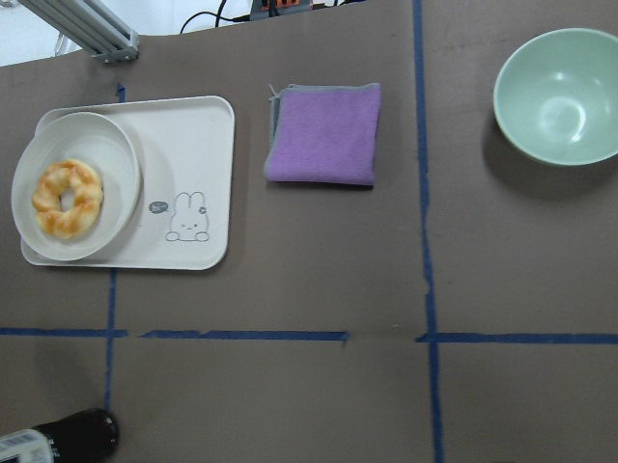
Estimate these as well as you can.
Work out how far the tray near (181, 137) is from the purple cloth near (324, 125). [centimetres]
That's roughly 19.4cm.

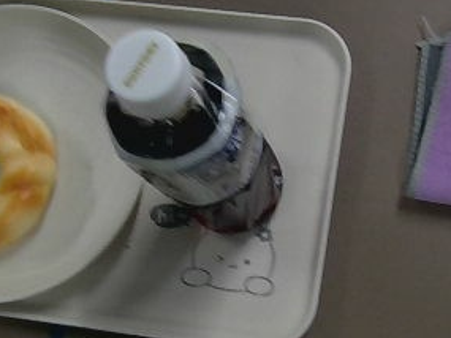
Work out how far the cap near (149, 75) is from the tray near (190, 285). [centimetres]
That's roughly 19.1cm.

